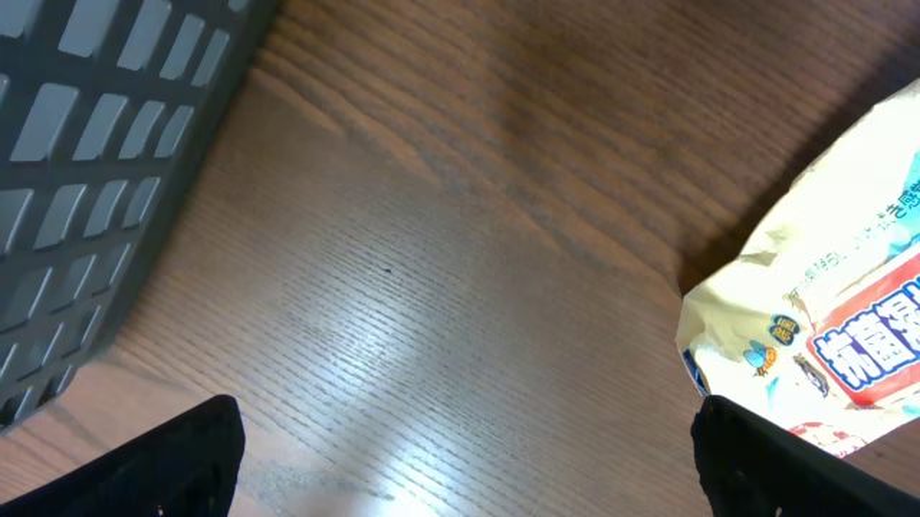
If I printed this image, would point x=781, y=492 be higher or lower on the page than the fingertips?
lower
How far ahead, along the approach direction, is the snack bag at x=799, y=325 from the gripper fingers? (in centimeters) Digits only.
11.2
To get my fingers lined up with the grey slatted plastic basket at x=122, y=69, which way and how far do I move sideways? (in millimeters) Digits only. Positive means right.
-112
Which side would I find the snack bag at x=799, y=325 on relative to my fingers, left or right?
right
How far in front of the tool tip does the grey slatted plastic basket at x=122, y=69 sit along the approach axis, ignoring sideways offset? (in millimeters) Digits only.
94
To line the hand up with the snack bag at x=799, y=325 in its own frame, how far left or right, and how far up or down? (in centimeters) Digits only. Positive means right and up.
(16.0, -5.2)
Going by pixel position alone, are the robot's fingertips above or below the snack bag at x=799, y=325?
below
